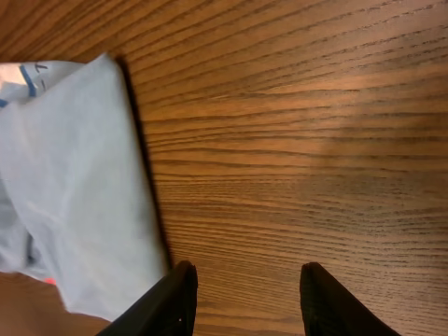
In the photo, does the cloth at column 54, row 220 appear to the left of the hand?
yes
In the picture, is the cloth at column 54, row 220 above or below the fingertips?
above
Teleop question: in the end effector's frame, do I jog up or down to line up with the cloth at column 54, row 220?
down
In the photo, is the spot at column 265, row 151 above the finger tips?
yes
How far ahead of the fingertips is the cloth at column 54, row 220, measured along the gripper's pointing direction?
17.3 cm
